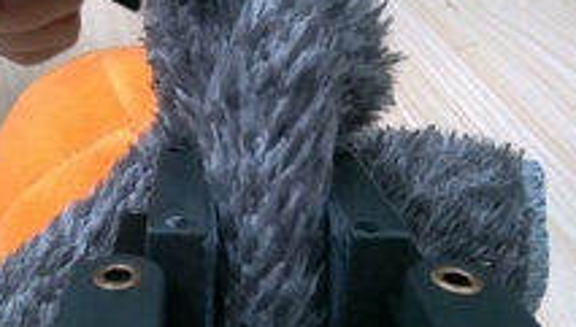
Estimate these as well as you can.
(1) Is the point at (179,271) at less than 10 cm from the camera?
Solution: Yes
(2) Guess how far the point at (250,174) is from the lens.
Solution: Around 8.0 cm
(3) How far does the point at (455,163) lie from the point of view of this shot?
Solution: Around 10.5 cm
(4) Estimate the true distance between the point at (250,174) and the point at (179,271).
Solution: Around 1.7 cm
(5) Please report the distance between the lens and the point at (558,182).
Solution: Around 28.9 cm
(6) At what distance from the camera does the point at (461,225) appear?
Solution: Around 10.2 cm
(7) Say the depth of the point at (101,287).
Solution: Around 6.3 cm
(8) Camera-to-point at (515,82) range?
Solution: Around 34.2 cm
